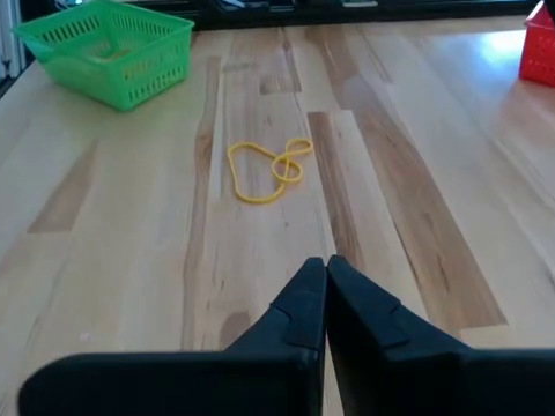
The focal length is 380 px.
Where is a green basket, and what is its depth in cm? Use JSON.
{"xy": [109, 46], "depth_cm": 44.4}
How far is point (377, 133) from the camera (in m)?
0.338
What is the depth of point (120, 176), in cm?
30.1
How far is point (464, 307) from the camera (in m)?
0.216
